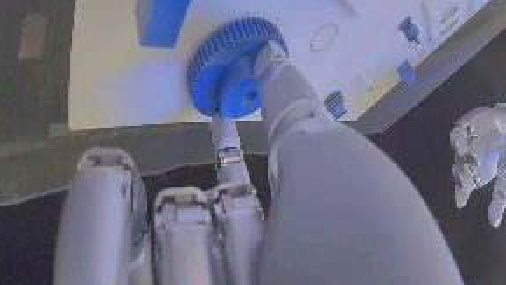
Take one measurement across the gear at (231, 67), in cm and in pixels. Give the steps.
Physical size: about 5.4 cm
Edges: (208, 115), (257, 18)
Size in the image = sqrt((257 - 208)^2 + (115 - 18)^2) = 109 px
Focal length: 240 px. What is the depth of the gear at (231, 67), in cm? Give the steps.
Depth = focal length * physical size / size in the image = 240 * 5.4 / 109 = 11.9 cm
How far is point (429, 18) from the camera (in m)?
0.19
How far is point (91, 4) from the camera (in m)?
0.06
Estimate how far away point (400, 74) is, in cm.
29.0
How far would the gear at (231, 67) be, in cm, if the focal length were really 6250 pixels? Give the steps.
Depth = focal length * physical size / size in the image = 6250 * 5.4 / 109 = 309.6 cm
